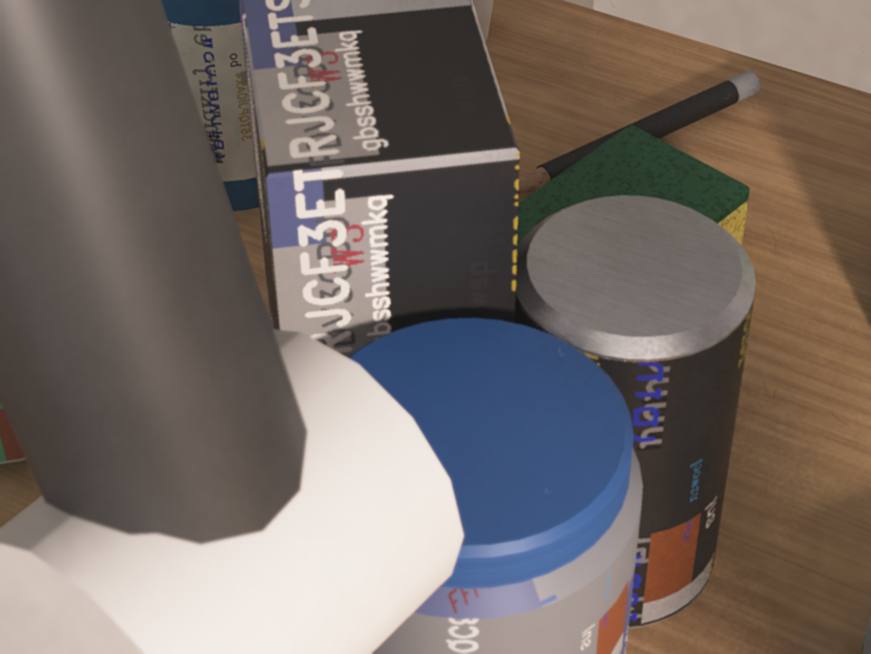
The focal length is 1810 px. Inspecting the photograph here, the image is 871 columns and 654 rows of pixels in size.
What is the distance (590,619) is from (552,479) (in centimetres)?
3.9

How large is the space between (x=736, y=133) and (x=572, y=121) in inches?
2.60

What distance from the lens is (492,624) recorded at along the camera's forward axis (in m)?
0.423

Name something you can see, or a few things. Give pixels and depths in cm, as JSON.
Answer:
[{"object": "jar", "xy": [519, 488], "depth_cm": 42.5}]

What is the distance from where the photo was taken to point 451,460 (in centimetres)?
43.1

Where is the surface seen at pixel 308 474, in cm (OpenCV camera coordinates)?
(-2.4, 2.8, 34.0)

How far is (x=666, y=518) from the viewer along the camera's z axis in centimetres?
51.4

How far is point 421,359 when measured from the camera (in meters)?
0.456

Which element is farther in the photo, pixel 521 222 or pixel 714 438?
pixel 521 222

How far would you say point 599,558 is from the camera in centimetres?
43.2

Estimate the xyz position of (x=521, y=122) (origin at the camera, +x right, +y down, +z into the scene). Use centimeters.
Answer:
(3.5, -8.3, 73.7)

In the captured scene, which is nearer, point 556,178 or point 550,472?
point 550,472

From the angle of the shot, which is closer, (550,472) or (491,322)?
(550,472)

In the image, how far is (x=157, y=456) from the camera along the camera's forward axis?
31.5 centimetres

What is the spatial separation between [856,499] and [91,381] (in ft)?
1.135

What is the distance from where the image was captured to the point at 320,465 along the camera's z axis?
13.46 inches

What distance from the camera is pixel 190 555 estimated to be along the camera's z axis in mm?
324

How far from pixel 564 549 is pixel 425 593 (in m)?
0.061
